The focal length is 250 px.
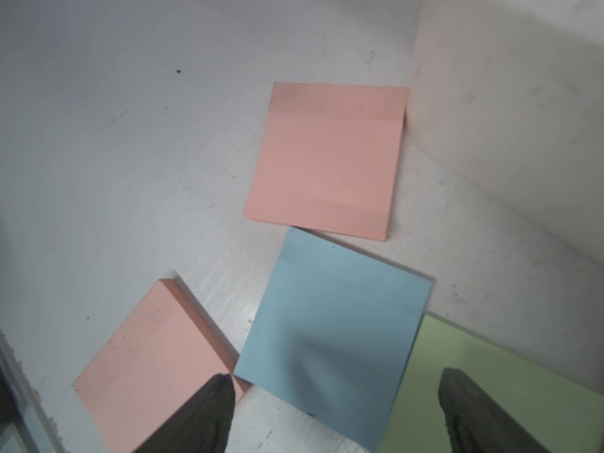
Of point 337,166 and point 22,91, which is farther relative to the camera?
point 22,91

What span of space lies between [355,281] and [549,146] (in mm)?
86

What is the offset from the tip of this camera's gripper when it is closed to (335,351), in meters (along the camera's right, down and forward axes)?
(0.007, 0.003, 0.030)

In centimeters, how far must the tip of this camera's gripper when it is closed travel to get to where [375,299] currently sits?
4.5

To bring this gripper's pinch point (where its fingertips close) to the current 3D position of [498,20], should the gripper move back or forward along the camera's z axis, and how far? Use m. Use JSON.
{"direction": "back", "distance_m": 0.031}

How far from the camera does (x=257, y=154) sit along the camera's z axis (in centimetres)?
15.4

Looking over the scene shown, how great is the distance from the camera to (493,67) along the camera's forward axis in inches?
2.76

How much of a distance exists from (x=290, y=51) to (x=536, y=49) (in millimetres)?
133

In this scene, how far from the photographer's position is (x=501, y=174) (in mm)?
101

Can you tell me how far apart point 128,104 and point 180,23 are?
0.064m

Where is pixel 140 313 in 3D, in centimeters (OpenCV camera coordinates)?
(-9.2, 4.7, 14.8)

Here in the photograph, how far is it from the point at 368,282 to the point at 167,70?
188mm

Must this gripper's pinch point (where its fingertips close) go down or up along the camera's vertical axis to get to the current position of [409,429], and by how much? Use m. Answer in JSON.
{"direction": "down", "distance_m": 0.031}

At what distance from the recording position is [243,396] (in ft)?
0.423

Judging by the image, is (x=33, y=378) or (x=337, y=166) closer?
(x=337, y=166)

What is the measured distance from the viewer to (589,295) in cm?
10.2

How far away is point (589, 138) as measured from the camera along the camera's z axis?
0.214ft

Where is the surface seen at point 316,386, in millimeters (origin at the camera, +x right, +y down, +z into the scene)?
(8, 74, 121)

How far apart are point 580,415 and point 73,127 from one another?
32.9 cm

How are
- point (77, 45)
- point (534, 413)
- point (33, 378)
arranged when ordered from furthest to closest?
1. point (77, 45)
2. point (33, 378)
3. point (534, 413)

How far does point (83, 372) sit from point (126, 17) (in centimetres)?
23.2

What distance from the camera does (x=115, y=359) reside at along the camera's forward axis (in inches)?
5.84

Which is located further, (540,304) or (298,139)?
(298,139)

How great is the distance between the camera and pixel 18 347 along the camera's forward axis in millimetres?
170

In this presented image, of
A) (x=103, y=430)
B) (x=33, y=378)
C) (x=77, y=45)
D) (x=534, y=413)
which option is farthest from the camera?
(x=77, y=45)

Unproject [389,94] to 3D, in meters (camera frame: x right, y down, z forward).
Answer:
(0.048, -0.067, 0.138)

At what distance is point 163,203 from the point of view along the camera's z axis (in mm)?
164
